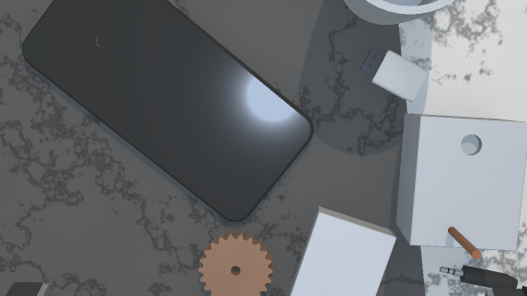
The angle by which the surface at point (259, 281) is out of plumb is 89°.
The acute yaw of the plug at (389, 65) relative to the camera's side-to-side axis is 27°.
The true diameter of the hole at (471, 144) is 1 cm.
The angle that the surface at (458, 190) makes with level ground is 0°.
